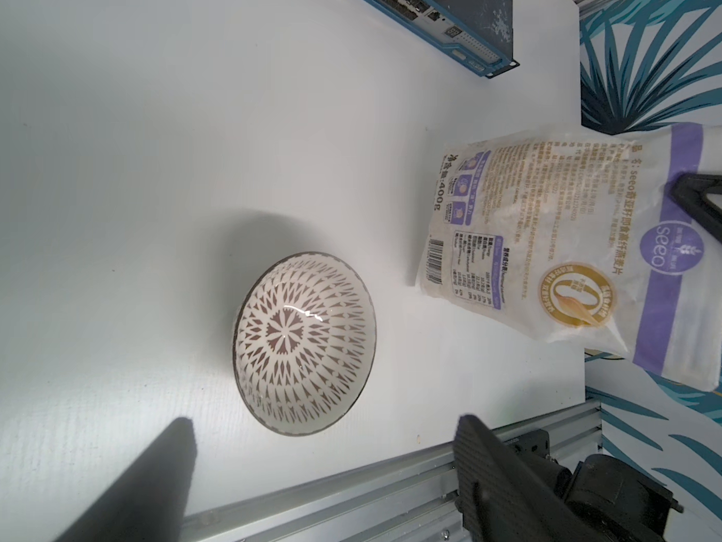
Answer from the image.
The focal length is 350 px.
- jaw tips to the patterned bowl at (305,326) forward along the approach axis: 16 cm
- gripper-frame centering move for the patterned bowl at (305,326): left 1 cm and down 10 cm
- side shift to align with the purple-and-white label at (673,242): right 21 cm
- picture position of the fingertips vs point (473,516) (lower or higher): higher
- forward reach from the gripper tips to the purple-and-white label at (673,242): 12 cm
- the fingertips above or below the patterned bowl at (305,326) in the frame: below
